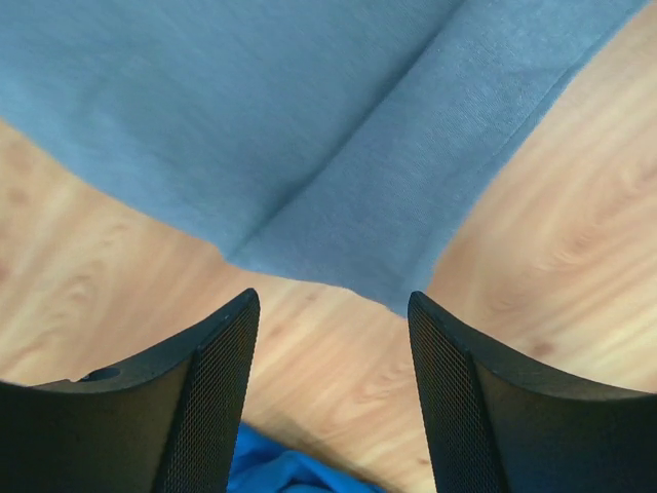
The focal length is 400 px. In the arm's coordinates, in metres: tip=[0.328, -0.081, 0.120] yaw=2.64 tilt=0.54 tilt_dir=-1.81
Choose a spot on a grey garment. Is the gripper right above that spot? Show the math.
Grey garment: pixel (324, 138)
Spot straight below the gripper: (359, 228)
Gap right in the picture ≈ -0.021 m
Gap up in the picture ≈ 0.052 m
Picture right, in the arm's axes = (cos(yaw), sin(yaw)) = (cos(2.64), sin(2.64)) = (-0.877, 0.481)
Picture up, in the arm's axes = (-sin(yaw), cos(yaw)) = (-0.481, -0.877)
Move = gap right × picture right + gap up × picture up = -0.021 × (-0.877, 0.481) + 0.052 × (-0.481, -0.877) = (-0.007, -0.056) m
Target = tip + move = (0.328, -0.081) + (-0.007, -0.056) = (0.321, -0.137) m
Distance to move = √((-0.007)² + (-0.056)²) = 0.056 m
Lined up (within 0.02 m)? 0.056 ≥ 0.02, so no
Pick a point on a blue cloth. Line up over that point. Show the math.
Blue cloth: pixel (265, 467)
Spot straight below the gripper: (359, 228)
Gap right in the picture ≈ -0.062 m
Gap up in the picture ≈ -0.179 m
Picture right, in the arm's axes = (cos(yaw), sin(yaw)) = (cos(2.64), sin(2.64)) = (-0.877, 0.481)
Picture up, in the arm's axes = (-sin(yaw), cos(yaw)) = (-0.481, -0.877)
Move = gap right × picture right + gap up × picture up = -0.062 × (-0.877, 0.481) + (-0.179) × (-0.481, -0.877) = (0.140, 0.127) m
Target = tip + move = (0.328, -0.081) + (0.140, 0.127) = (0.468, 0.046) m
Distance to move = √(0.140² + 0.127²) = 0.189 m
Lined up before moving (within 0.02 m)? 0.189 ≥ 0.02, so no
